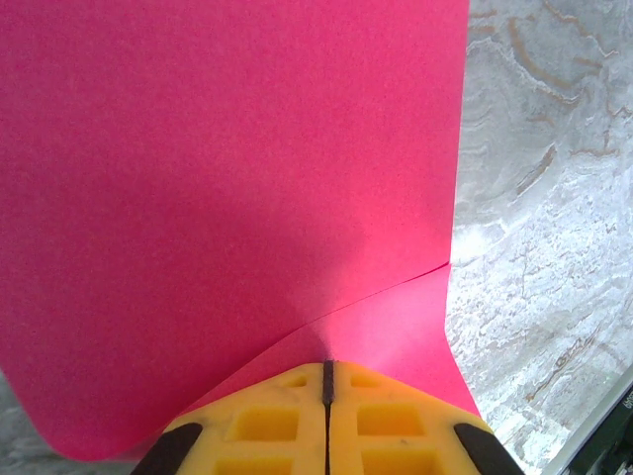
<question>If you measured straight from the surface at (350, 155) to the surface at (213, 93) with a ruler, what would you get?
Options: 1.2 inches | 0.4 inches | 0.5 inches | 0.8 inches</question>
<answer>1.2 inches</answer>
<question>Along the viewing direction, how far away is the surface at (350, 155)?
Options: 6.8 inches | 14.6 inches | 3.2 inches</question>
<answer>3.2 inches</answer>
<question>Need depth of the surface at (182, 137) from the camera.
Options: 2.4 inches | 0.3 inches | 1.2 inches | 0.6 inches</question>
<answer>2.4 inches</answer>
